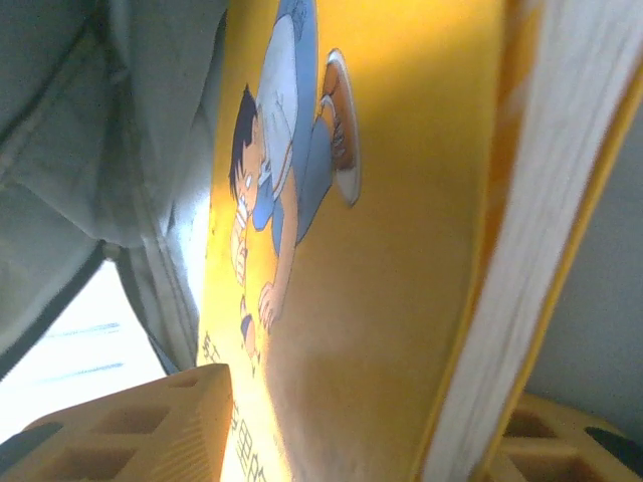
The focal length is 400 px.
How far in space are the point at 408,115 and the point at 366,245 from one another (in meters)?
0.023

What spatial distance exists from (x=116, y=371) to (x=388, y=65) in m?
0.801

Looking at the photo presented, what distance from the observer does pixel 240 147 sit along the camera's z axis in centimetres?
13.3

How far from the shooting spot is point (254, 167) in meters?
0.122

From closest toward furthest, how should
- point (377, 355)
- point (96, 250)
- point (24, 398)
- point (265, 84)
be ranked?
point (377, 355) → point (265, 84) → point (96, 250) → point (24, 398)

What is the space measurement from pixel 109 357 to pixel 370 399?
30.39 inches

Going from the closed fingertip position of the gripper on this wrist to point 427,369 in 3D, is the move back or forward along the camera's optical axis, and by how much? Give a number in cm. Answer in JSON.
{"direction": "back", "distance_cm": 3.7}

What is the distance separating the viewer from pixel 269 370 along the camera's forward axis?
0.112 metres

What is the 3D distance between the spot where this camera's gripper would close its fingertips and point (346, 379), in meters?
0.019

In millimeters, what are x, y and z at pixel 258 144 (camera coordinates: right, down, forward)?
(-18, -28, 117)

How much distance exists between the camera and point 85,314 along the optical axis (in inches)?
27.28

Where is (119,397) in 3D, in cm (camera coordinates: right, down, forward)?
(-3.7, 2.9, 7.3)

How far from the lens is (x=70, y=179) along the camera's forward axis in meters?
0.227

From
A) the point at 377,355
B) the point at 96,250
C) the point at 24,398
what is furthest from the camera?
the point at 24,398

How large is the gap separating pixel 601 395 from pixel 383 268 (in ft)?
0.145

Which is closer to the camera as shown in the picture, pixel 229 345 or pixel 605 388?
pixel 605 388

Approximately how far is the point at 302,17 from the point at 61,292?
0.216 m

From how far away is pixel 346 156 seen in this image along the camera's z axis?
76 mm

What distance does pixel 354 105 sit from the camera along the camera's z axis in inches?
2.85

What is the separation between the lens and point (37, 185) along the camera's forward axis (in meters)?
0.211

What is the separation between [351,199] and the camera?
0.075m

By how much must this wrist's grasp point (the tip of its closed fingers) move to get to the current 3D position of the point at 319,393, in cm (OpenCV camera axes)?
(-0.1, 0.0, -0.7)

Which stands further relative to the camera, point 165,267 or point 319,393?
point 165,267

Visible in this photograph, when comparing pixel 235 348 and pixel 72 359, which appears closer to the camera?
pixel 235 348

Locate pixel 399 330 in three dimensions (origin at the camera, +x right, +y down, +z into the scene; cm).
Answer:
(1.3, 1.5, 6.3)

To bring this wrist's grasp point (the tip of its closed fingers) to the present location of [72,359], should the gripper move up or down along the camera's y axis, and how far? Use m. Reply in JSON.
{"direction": "down", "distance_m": 0.176}

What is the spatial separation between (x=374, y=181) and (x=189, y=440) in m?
0.054
